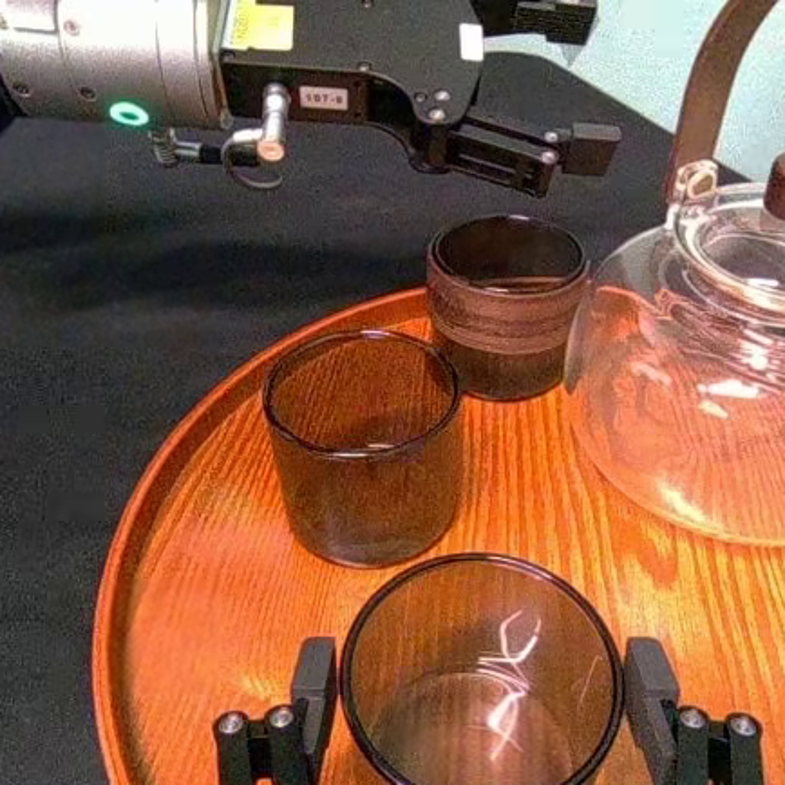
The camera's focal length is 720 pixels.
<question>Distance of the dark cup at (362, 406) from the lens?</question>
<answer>0.283 metres</answer>
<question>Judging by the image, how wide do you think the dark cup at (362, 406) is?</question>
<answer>0.061 metres</answer>
